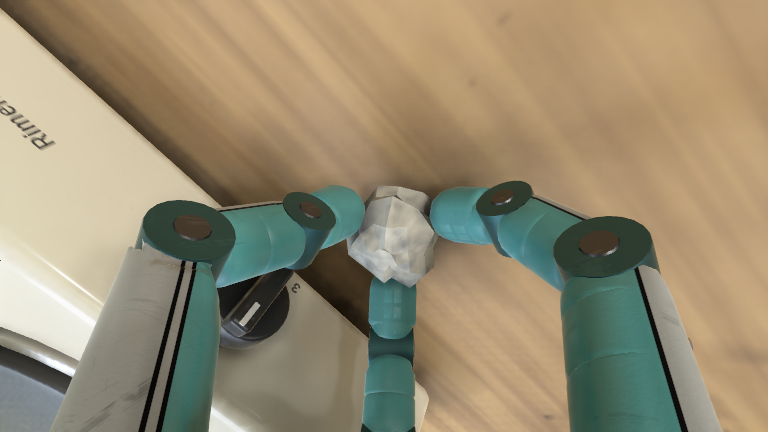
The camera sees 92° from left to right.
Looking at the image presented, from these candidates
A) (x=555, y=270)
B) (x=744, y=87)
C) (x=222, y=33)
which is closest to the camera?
(x=555, y=270)

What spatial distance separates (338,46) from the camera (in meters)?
0.132

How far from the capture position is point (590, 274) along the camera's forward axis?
0.072 metres

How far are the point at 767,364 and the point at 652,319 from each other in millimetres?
158

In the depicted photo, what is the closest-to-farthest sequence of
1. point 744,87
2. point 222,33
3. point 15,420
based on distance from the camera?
point 744,87 < point 222,33 < point 15,420

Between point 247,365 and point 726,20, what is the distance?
19.5 centimetres

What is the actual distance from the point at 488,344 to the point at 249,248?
14.7 cm

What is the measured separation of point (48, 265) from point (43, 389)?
0.200 feet

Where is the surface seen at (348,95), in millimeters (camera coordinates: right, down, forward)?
(-13, -46, 141)

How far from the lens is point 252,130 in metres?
0.160

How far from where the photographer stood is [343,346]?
184 millimetres

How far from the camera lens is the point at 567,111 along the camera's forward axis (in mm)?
124

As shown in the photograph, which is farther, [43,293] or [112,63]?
[112,63]

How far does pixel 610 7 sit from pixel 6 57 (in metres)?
0.210

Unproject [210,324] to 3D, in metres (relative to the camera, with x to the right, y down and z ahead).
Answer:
(-0.031, 0.020, 0.067)

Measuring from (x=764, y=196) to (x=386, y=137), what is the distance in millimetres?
129

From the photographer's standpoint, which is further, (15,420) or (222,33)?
(15,420)

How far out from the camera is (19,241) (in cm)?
12.2

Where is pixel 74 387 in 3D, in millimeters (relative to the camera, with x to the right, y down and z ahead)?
(-44, 24, 53)

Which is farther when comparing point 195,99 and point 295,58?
point 195,99

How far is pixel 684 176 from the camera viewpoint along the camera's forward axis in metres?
0.126

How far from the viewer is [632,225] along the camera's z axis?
3.01 inches

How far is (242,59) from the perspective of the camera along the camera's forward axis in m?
0.144
